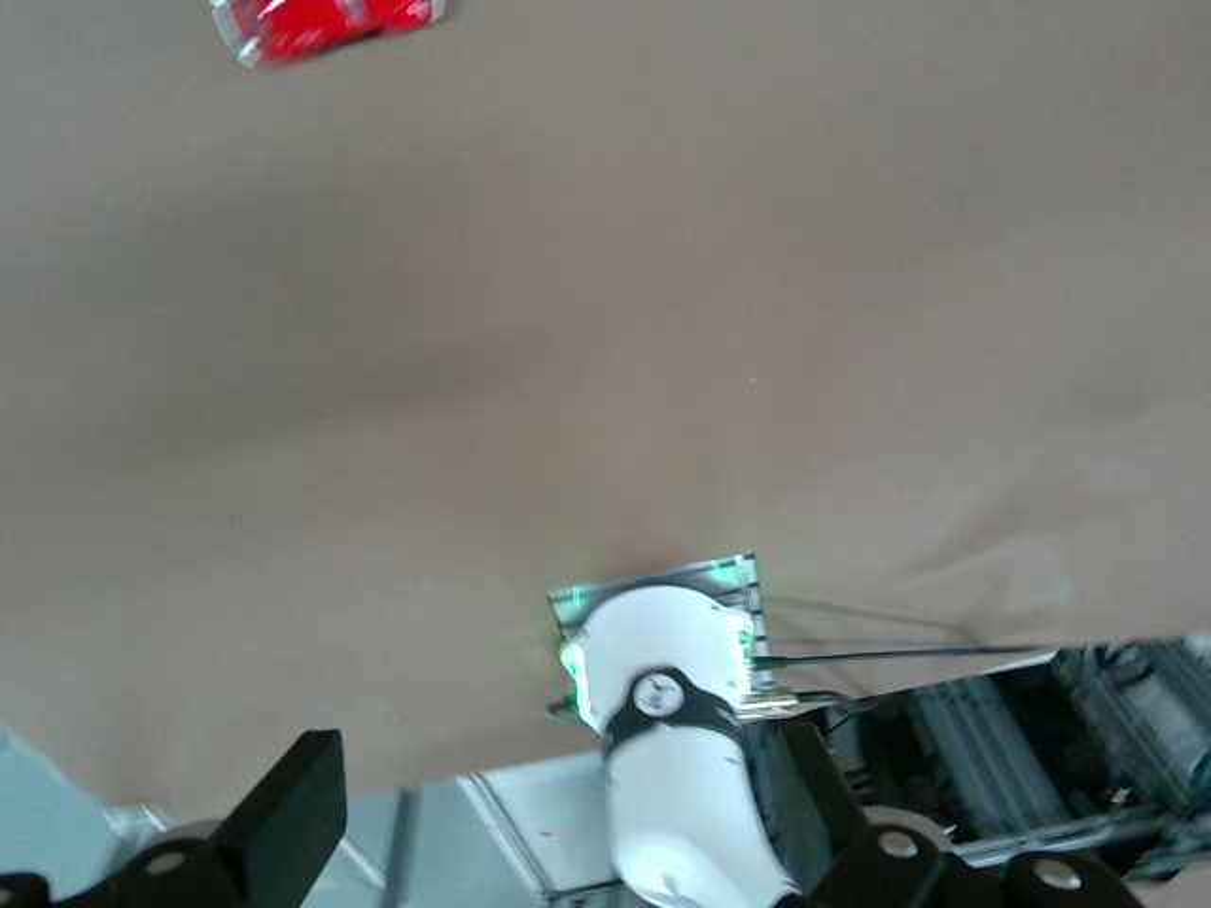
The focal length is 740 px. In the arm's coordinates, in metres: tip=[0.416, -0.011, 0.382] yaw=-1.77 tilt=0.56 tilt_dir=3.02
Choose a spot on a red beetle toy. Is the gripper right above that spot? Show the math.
Red beetle toy: pixel (262, 29)
Where the gripper would land: (561, 200)
Gap right in the picture ≈ -0.161 m
Gap up in the picture ≈ 0.101 m
Picture right, in the arm's axes = (cos(yaw), sin(yaw)) = (cos(-1.77), sin(-1.77)) = (-0.198, -0.980)
Picture up, in the arm's axes = (-sin(yaw), cos(yaw)) = (0.980, -0.198)
Move = gap right × picture right + gap up × picture up = -0.161 × (-0.198, -0.980) + 0.101 × (0.980, -0.198) = (0.131, 0.138) m
New position = tip + move = (0.416, -0.011) + (0.131, 0.138) = (0.547, 0.127) m
Distance to move = √(0.131² + 0.138²) = 0.190 m
Lined up (within 0.02 m)? 0.190 ≥ 0.02, so no
